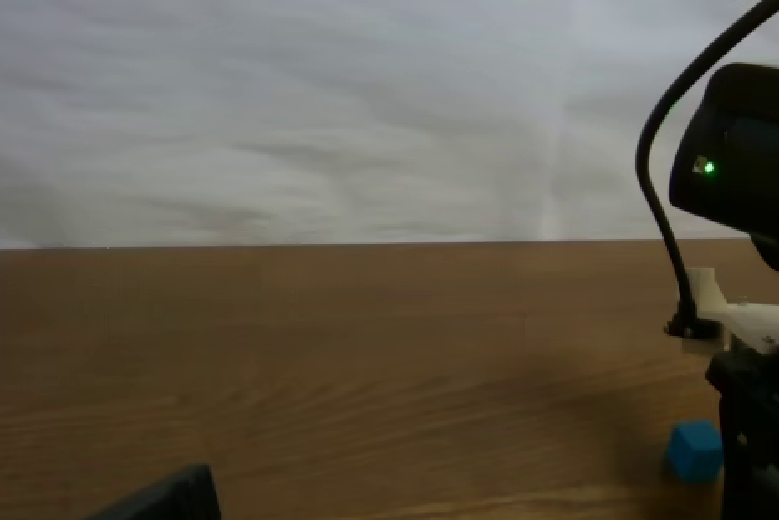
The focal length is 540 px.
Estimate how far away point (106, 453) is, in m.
0.328
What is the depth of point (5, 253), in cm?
54.4
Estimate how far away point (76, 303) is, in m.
0.472
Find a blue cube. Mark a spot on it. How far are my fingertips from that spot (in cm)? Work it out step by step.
Where the fingertips would meet: at (472, 502), depth ≈ 9.6 cm
Blue cube: at (696, 457), depth ≈ 33.8 cm
Ahead = object depth − fingertip depth = 33.8 − 9.6 = 24.2 cm
Right of the fingertips ≈ 14.1 cm
Down from the fingertips ≈ 6.1 cm
Total distance = √(ahead² + right² + down²) = √(24.2² + 14.1² + 6.1²) = 28.7 cm
